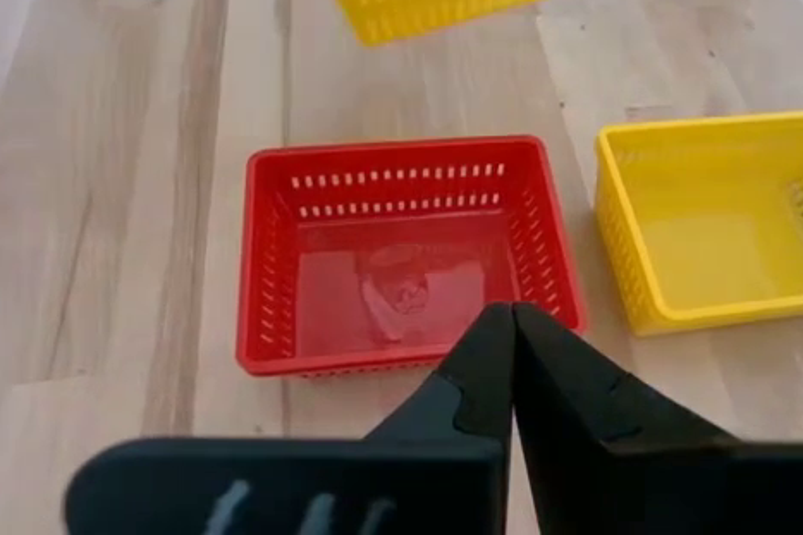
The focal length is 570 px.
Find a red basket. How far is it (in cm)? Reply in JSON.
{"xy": [404, 233], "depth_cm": 32.7}
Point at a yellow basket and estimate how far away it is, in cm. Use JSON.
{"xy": [759, 231], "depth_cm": 34.3}
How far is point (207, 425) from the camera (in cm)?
27.4
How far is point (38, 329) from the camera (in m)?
0.292
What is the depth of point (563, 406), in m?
0.071
